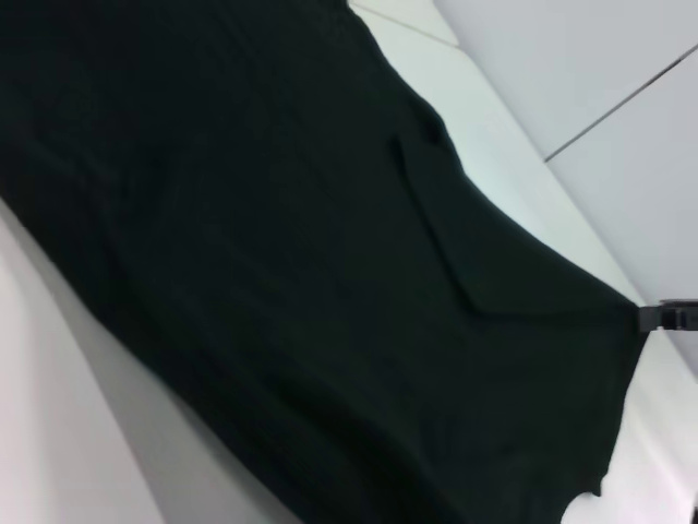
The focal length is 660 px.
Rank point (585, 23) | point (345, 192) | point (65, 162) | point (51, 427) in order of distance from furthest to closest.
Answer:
point (585, 23) → point (345, 192) → point (65, 162) → point (51, 427)

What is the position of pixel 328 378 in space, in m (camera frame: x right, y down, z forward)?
(-0.006, 0.053, 0.310)

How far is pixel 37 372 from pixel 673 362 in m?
0.765

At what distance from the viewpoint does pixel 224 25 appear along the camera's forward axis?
0.458 meters

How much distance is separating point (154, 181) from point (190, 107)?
7.6 centimetres

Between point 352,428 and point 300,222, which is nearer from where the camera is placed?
point 352,428

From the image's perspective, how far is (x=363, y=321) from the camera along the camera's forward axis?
37.5 centimetres

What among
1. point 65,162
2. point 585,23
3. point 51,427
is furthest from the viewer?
point 585,23

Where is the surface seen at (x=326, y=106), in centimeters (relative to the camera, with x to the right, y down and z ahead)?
(-1.1, -11.9, 49.7)

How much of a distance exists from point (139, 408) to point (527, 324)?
1.131 ft

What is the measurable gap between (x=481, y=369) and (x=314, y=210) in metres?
0.152

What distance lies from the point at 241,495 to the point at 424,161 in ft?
1.223

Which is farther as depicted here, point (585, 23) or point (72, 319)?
point (585, 23)

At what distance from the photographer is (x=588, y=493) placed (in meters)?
0.452

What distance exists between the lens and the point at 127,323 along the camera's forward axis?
0.851 ft

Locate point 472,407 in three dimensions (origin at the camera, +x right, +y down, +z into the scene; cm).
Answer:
(7.9, 8.6, 40.3)

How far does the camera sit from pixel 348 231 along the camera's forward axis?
0.418 m

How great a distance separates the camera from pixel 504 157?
0.789 meters

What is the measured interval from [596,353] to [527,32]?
0.532m

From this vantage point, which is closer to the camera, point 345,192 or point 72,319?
point 72,319

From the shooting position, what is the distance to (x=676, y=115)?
0.841 m

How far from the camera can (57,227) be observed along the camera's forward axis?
0.261 metres

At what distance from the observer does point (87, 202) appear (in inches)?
10.89
